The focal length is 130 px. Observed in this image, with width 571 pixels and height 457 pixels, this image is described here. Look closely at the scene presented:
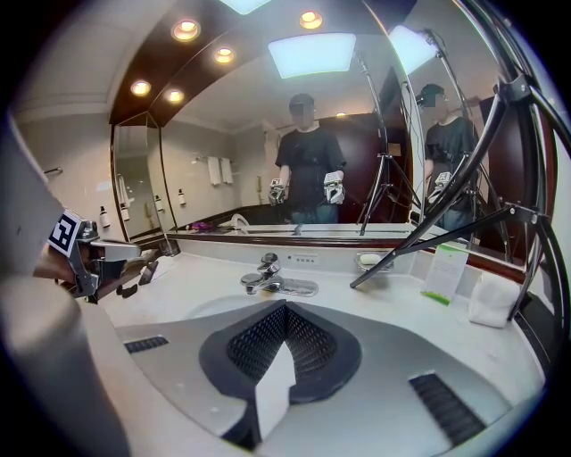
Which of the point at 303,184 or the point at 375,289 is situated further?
the point at 303,184

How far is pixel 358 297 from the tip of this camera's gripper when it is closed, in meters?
0.309

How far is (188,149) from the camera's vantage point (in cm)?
112.7

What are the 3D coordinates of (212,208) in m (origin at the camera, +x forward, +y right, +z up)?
(1.529, -0.945, 0.306)

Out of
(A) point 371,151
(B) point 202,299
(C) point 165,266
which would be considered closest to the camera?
(B) point 202,299

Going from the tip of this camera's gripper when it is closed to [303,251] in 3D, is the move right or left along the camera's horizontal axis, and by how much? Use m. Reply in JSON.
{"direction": "right", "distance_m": 0.059}

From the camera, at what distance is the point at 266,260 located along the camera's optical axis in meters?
0.373

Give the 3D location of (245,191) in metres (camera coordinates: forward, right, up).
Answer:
(1.910, -0.638, 0.623)

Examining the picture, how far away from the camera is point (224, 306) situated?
1.154 feet

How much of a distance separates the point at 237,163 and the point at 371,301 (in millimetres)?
2141

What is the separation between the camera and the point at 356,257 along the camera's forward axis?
362 mm

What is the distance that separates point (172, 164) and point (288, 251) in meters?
1.480

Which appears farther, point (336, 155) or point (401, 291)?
point (336, 155)

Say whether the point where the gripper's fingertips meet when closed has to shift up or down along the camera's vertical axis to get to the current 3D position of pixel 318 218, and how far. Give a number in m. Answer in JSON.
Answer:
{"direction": "up", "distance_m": 0.168}

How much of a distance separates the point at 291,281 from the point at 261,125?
6.652 ft

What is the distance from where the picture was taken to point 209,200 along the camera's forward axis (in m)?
1.465

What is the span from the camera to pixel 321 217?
1.022 metres

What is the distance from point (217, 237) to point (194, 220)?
1065 mm

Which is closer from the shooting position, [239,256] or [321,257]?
[321,257]

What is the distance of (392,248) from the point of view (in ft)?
1.071

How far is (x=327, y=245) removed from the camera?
39.9cm

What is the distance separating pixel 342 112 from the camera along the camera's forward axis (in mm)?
1181

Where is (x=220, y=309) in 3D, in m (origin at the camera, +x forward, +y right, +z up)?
(0.343, -0.202, -0.229)

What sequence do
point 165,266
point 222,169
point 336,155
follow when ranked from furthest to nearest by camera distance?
point 222,169
point 336,155
point 165,266

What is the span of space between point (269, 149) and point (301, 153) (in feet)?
3.612

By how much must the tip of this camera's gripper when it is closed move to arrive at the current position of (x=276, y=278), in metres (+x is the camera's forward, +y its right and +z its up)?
(0.280, -0.029, -0.082)

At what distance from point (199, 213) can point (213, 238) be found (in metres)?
1.074
